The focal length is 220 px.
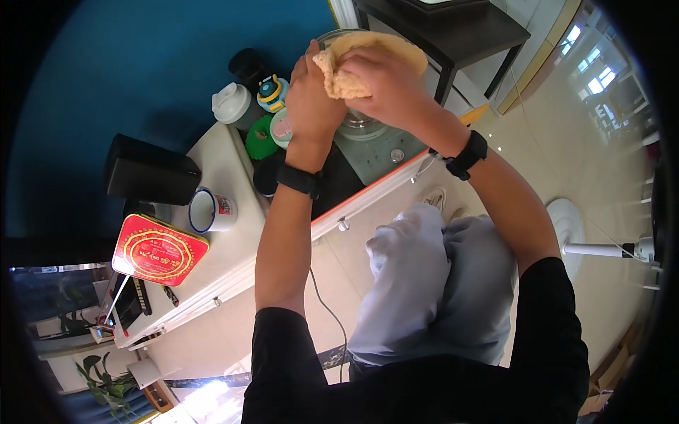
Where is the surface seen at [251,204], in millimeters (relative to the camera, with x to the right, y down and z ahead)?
(-155, -19, 380)

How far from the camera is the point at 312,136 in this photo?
253 millimetres

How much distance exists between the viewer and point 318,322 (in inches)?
32.39

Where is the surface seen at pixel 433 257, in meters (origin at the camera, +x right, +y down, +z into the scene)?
(0.133, 0.060, 0.273)

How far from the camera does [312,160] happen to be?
0.844 feet

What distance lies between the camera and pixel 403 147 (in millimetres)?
418

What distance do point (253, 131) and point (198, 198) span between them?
202 millimetres

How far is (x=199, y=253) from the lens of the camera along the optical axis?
1.279 feet

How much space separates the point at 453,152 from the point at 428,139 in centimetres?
3.3

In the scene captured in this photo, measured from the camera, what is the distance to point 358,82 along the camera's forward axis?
0.213 m

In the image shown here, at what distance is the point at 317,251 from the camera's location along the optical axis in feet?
2.758

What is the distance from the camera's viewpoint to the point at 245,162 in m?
0.413

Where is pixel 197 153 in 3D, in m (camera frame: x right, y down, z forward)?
(-0.331, -0.145, 0.428)

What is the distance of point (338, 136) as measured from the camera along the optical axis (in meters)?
0.472

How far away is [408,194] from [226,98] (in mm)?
668
